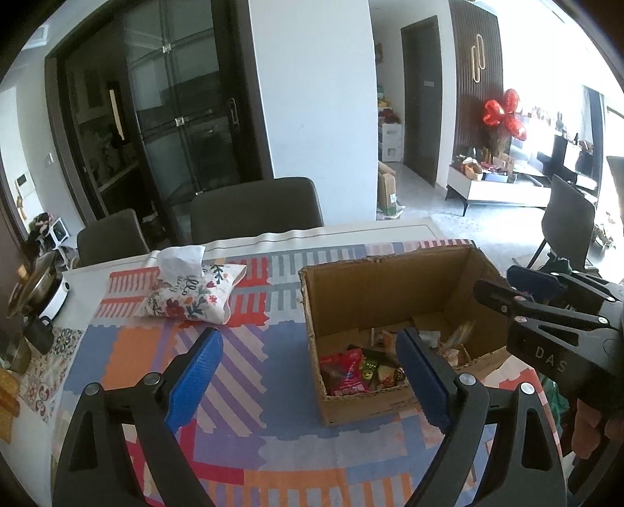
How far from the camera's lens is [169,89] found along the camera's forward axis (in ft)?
2.997

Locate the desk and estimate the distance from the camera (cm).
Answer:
(250, 351), 35.5 cm

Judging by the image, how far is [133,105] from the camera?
90.1cm

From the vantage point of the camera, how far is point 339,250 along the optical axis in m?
0.506

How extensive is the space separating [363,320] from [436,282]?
11.9 centimetres

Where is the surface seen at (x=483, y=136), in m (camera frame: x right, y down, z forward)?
(1.800, -1.332, 1.718)

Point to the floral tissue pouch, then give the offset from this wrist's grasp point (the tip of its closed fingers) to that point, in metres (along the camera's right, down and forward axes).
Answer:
(195, 293), offset (-0.197, 0.014, 0.253)

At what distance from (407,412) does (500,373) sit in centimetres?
17.3

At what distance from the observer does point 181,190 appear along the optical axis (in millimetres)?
1358

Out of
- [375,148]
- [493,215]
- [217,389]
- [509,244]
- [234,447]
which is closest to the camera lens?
[234,447]

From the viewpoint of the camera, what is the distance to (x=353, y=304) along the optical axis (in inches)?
12.13

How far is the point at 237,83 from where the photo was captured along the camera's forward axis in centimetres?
96.0

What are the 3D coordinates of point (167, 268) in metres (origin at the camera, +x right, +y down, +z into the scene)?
(-0.270, 0.005, 0.403)

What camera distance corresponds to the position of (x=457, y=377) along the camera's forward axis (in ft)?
0.239

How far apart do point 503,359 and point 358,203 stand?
1339 millimetres

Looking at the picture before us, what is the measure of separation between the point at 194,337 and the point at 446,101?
8.907 ft

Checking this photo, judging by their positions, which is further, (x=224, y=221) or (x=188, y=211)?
(x=188, y=211)

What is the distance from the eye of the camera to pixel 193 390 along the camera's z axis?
0.266 feet

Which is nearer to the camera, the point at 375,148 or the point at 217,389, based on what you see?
the point at 217,389
